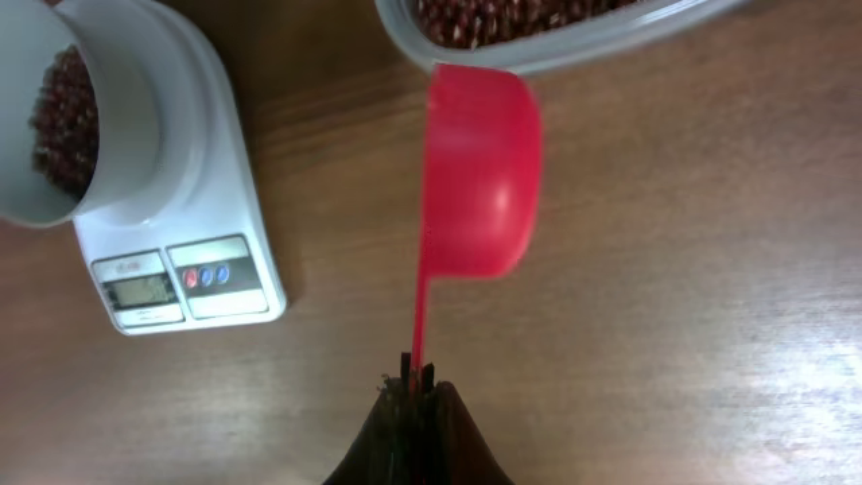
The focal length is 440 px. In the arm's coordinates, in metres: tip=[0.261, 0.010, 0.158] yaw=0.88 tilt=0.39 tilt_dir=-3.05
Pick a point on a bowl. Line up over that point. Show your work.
Bowl: at (37, 34)
Where the gripper would land: (510, 259)
Error right in the picture ≈ -0.266 m
Error up in the picture ≈ 0.128 m
Picture right, in the arm's axes = (cos(yaw), sin(yaw)) = (cos(0.88), sin(0.88)) = (0.637, 0.771)
Picture up, in the arm's axes = (-sin(yaw), cos(yaw)) = (-0.771, 0.637)
Move = error right × picture right + error up × picture up = -0.266 × (0.637, 0.771) + 0.128 × (-0.771, 0.637) = (-0.268, -0.124) m
New position = tip + move = (0.261, 0.010) + (-0.268, -0.124) = (-0.007, -0.114) m
Distance to move = √((-0.268)² + (-0.124)²) = 0.295 m
Lined up before moving (within 0.02 m)? 0.295 ≥ 0.02, so no
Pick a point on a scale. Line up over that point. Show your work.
Scale: at (175, 247)
Where the gripper would land: (510, 259)
Error right in the picture ≈ -0.222 m
Error up in the picture ≈ 0.000 m
Picture right, in the arm's axes = (cos(yaw), sin(yaw)) = (cos(0.88), sin(0.88)) = (0.637, 0.771)
Picture up, in the arm's axes = (-sin(yaw), cos(yaw)) = (-0.771, 0.637)
Move = error right × picture right + error up × picture up = -0.222 × (0.637, 0.771) + 0.000 × (-0.771, 0.637) = (-0.141, -0.171) m
New position = tip + move = (0.261, 0.010) + (-0.141, -0.171) = (0.120, -0.161) m
Distance to move = √((-0.141)² + (-0.171)²) = 0.222 m
Lined up before moving (within 0.02 m)? 0.222 ≥ 0.02, so no
